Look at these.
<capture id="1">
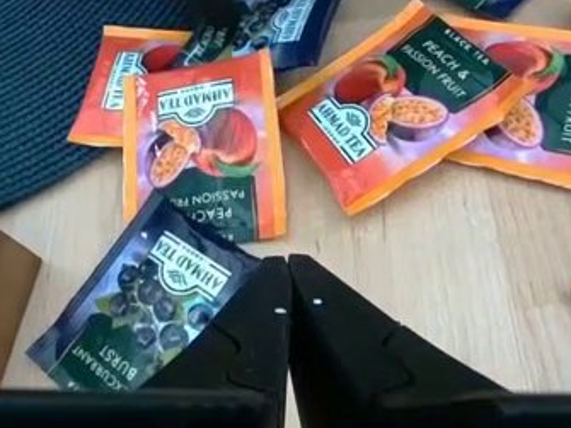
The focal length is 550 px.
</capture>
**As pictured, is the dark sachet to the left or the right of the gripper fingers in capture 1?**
left

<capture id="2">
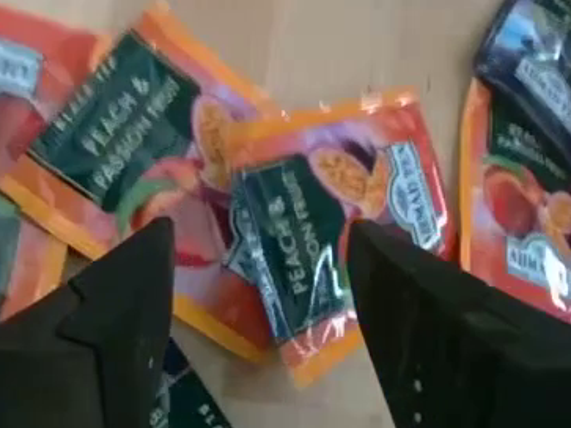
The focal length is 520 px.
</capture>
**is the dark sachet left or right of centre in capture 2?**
right

